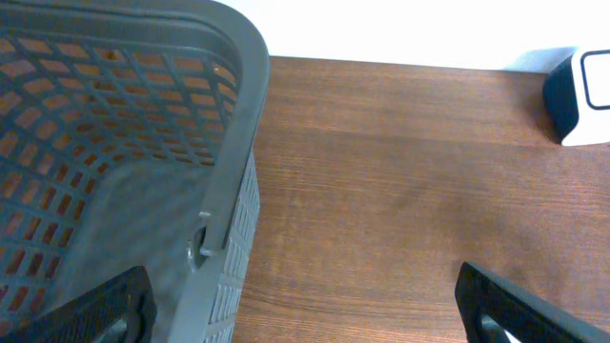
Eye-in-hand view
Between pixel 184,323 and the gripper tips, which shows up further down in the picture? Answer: pixel 184,323
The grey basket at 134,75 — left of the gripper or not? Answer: yes
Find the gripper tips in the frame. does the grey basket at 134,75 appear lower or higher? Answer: higher
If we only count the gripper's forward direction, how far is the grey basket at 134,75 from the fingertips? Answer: 0.243 meters
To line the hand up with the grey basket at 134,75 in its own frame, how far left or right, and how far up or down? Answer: 0.169 meters to the left; 0.025 meters up
